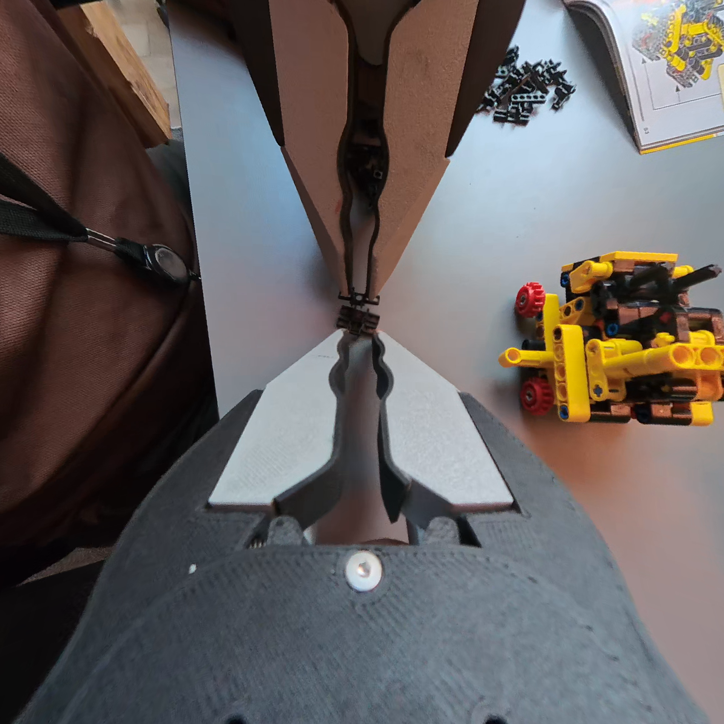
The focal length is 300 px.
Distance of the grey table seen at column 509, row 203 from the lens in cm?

Around 17.5 centimetres

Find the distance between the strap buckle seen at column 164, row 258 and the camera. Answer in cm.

Around 21.8 centimetres

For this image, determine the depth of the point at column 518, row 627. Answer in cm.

Around 4.4 centimetres

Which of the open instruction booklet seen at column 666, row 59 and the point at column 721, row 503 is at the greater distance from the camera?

The open instruction booklet seen at column 666, row 59

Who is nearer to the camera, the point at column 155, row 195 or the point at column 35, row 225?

The point at column 35, row 225

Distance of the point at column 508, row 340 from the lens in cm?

Around 16.0 centimetres

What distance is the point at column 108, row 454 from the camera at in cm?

Around 22.5 centimetres

